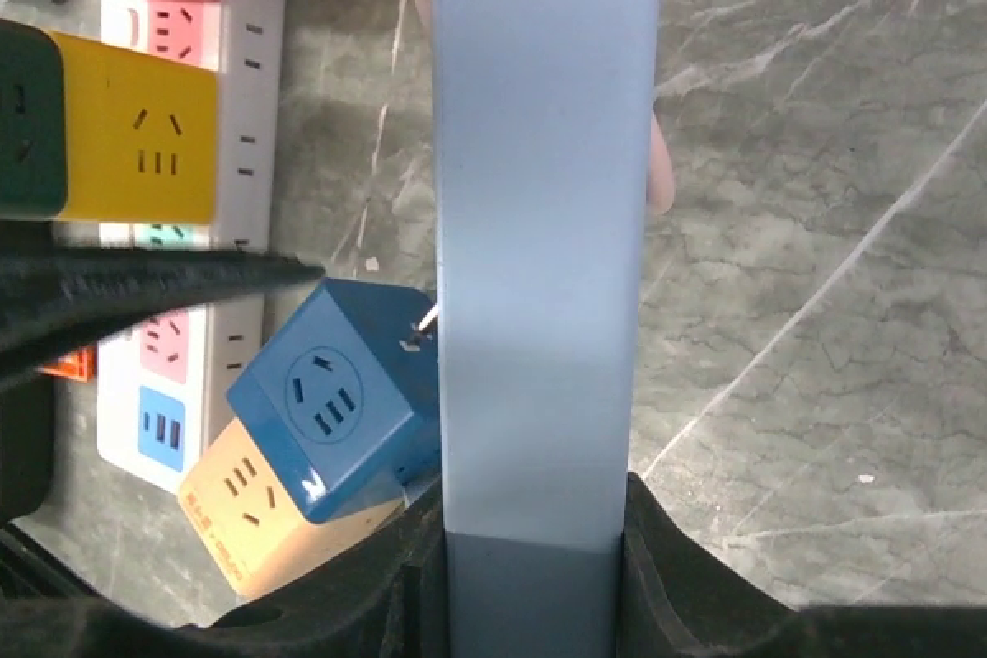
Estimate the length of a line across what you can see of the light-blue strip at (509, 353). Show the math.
True size ~ 2.7 cm
Endpoints: (440, 353), (633, 353)
Apparent size = 633 - 440 = 193 px
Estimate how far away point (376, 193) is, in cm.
28.6
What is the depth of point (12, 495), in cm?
41.6
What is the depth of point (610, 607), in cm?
11.1
